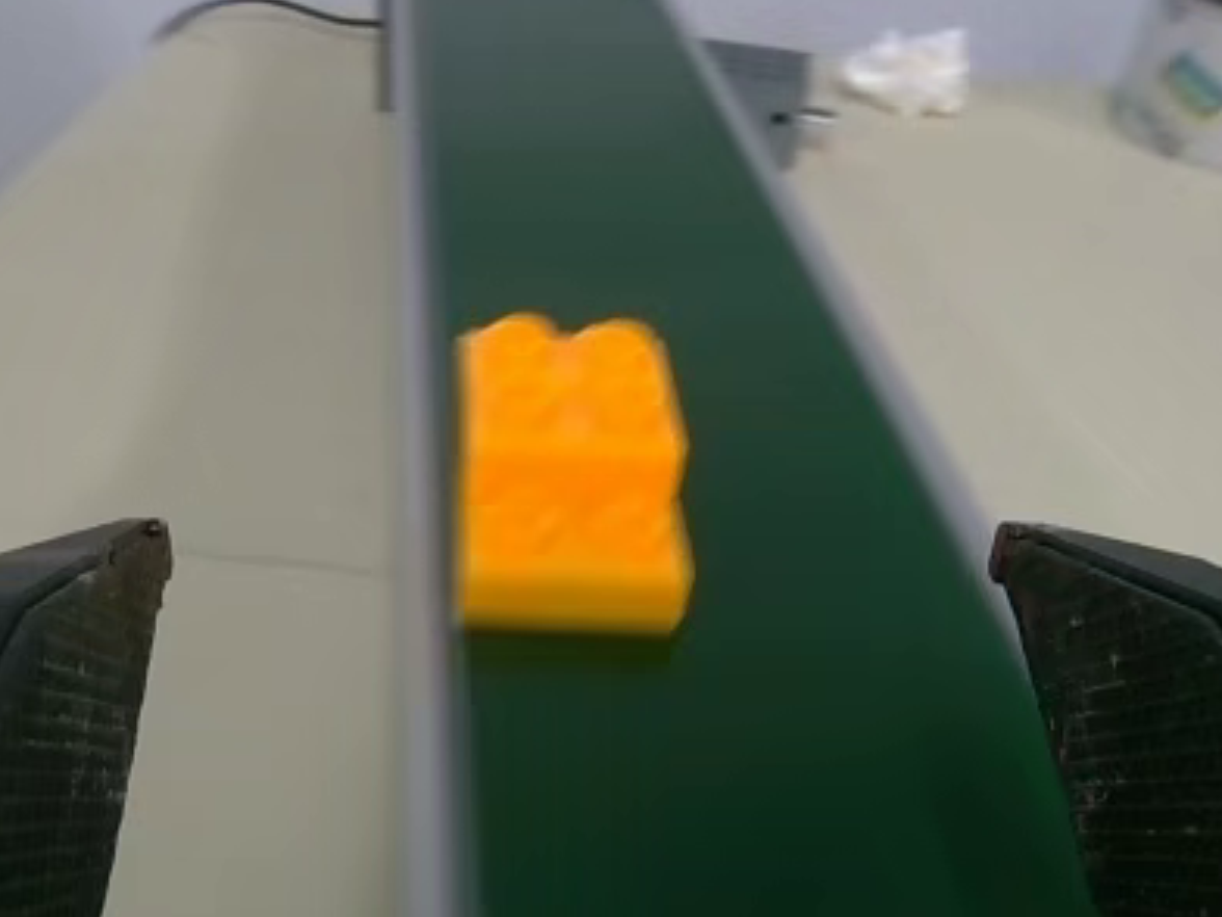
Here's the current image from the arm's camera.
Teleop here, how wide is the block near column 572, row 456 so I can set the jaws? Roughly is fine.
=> 29 millimeters
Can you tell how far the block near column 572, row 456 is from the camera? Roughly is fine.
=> 163 millimeters
